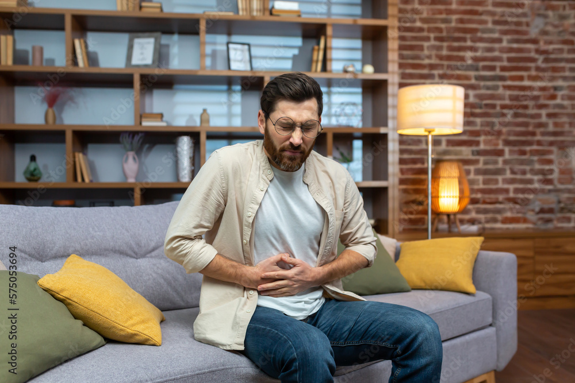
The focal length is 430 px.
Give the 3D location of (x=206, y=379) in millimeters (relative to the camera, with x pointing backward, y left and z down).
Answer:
(-1149, 220, 509)

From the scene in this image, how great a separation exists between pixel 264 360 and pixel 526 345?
1.97 m

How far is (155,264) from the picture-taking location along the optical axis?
167 cm

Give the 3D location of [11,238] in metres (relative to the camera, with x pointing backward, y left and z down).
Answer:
(-1.42, 0.92, 0.16)

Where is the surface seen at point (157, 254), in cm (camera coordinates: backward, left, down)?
(-171, 52, 25)

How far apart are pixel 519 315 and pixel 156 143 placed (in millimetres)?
2916

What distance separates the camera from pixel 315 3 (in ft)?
11.0

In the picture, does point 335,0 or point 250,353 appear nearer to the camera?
point 250,353

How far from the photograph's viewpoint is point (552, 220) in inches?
143

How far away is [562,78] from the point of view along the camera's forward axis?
143 inches

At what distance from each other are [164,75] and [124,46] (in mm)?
488

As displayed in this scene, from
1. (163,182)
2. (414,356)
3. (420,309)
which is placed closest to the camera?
(414,356)

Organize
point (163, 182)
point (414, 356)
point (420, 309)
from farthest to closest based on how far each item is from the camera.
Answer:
point (163, 182)
point (420, 309)
point (414, 356)

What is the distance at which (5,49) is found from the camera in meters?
2.85

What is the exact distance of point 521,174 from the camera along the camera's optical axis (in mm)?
3588

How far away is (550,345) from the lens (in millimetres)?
2441

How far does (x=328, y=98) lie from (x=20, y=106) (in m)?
2.27

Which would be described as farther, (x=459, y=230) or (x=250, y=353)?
(x=459, y=230)

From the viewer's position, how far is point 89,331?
47.5 inches

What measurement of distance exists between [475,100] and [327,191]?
2.68m

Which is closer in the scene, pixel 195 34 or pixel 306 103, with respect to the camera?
pixel 306 103

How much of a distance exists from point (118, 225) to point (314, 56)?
2036mm

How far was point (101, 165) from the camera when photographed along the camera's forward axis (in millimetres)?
3146
